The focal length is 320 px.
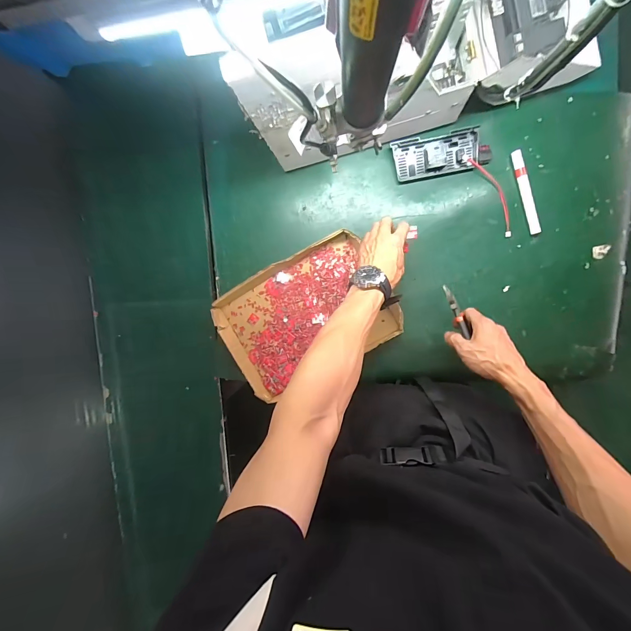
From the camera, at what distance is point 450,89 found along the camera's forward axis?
46.4 cm

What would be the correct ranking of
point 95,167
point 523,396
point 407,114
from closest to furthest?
point 523,396, point 407,114, point 95,167

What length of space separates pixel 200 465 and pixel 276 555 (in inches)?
23.47

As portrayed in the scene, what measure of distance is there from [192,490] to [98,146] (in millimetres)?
830

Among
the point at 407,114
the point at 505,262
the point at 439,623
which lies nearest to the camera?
the point at 439,623

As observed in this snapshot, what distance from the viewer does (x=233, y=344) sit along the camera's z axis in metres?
0.66

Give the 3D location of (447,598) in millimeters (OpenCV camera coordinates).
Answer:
(76, 164, 185)

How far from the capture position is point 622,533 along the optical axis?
31.7 centimetres

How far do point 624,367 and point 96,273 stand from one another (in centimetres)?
187.7

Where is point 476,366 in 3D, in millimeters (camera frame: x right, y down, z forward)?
(229, 72, 454)

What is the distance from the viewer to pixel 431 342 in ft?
2.04

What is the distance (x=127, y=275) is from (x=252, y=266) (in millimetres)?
268

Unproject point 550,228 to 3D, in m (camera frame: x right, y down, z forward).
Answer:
(0.421, -0.155, 0.571)

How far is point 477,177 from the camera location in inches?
22.88

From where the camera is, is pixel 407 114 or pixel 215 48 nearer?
pixel 215 48

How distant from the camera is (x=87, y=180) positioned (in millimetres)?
720

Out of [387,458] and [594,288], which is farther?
[594,288]

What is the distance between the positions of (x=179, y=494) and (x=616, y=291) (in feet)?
3.26

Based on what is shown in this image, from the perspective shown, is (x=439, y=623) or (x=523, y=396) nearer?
(x=439, y=623)

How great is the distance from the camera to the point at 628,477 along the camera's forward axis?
0.35 meters

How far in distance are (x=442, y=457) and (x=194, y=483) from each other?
0.62m

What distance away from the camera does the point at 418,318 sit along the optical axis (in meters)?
0.62

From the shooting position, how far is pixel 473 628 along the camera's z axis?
0.17m
